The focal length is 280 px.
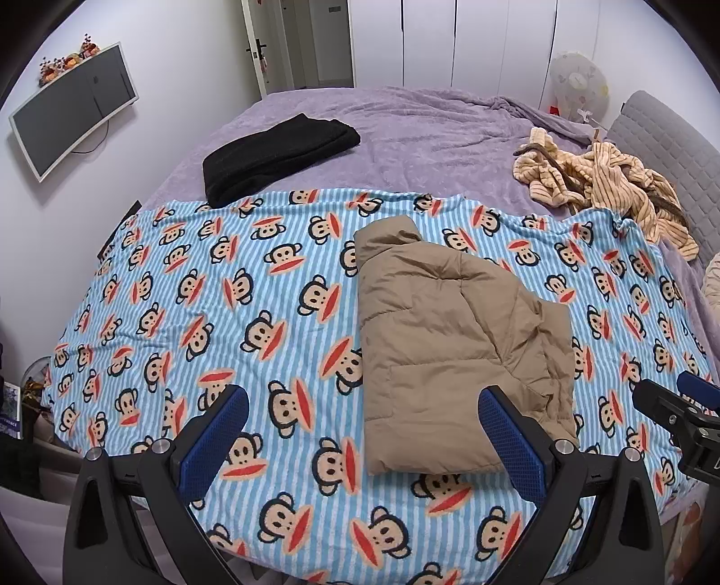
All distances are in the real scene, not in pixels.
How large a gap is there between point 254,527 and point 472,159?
3.321 ft

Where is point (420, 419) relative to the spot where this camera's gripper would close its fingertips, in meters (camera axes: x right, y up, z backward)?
(0.060, -0.081, -0.135)

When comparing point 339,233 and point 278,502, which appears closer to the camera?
point 278,502

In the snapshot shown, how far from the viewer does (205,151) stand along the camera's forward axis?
0.794 meters

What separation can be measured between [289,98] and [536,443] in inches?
62.24

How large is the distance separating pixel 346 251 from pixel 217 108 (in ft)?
6.154

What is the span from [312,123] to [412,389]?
856 millimetres

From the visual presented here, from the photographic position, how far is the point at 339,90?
1.121 metres

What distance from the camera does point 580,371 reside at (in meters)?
0.380

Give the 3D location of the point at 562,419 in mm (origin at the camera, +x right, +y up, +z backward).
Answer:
(257, -144, -268)

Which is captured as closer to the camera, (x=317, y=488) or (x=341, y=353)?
(x=317, y=488)

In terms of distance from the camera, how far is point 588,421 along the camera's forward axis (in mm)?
328

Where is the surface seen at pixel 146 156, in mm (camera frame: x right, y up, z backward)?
(-1241, 868, -1050)

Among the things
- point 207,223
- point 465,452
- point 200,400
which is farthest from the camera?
point 207,223

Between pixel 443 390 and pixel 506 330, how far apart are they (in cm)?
11.0

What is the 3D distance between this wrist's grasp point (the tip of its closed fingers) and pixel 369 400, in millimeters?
196

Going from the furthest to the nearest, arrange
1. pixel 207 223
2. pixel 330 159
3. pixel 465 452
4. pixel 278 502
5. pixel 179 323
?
pixel 330 159
pixel 207 223
pixel 179 323
pixel 278 502
pixel 465 452

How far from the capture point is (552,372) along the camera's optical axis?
309 mm

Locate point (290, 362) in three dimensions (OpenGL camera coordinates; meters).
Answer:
(-0.110, -0.084, -0.409)

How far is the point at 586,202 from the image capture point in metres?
0.564

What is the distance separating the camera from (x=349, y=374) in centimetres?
39.5

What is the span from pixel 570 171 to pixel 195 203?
3.694ft

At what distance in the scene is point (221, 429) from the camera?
3.33 inches

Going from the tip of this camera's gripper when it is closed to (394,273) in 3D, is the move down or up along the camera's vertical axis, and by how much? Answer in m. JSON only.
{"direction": "up", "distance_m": 0.080}

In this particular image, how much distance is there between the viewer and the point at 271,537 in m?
0.251

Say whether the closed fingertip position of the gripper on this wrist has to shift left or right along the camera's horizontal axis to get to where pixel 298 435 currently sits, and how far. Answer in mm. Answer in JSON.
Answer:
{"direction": "left", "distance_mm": 89}

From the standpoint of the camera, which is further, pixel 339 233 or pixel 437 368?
pixel 339 233
